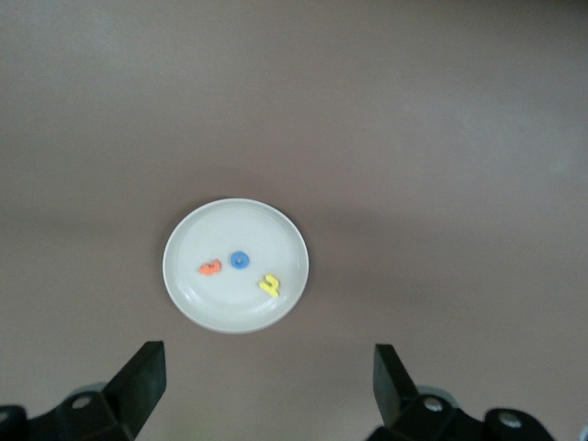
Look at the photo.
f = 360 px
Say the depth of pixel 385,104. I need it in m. 0.478 metres
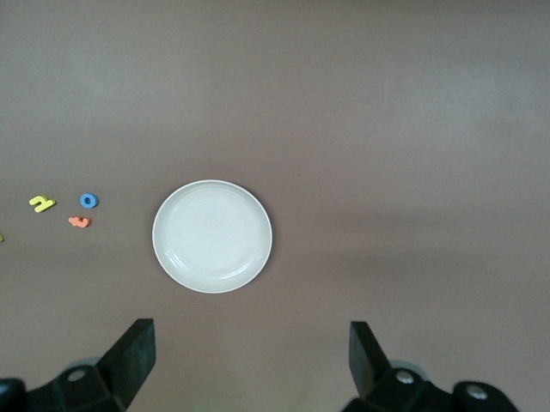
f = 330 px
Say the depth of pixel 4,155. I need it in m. 0.536 metres
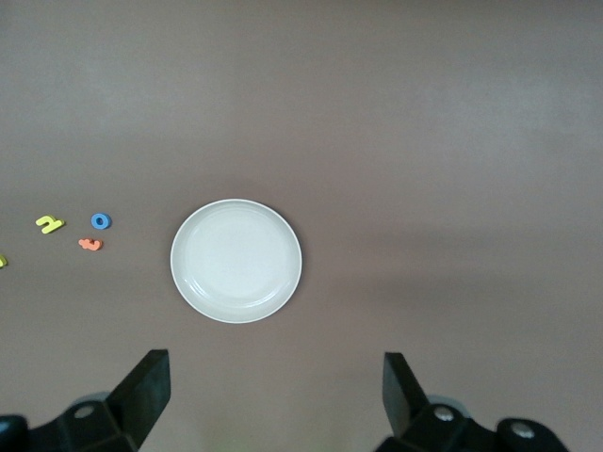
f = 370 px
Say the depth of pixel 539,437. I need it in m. 0.093 metres
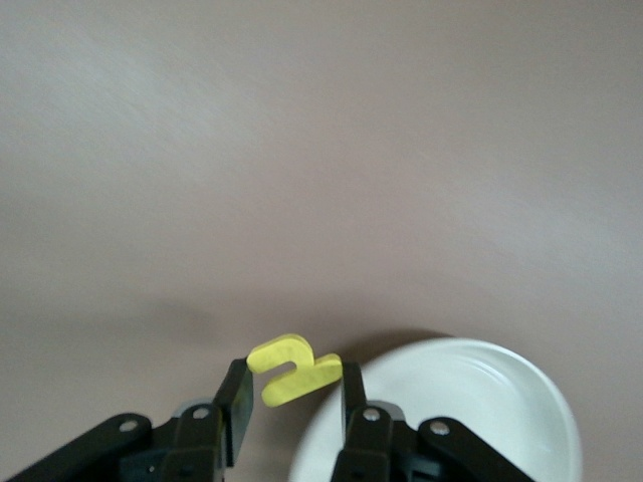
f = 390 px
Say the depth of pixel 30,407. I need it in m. 0.229 metres
